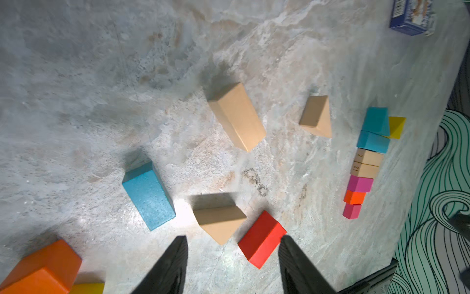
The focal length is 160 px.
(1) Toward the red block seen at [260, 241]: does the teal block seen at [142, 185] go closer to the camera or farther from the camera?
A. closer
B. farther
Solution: B. farther
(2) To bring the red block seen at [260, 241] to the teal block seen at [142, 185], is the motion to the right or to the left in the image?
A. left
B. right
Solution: A. left
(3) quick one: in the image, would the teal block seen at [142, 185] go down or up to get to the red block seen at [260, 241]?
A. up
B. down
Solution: B. down
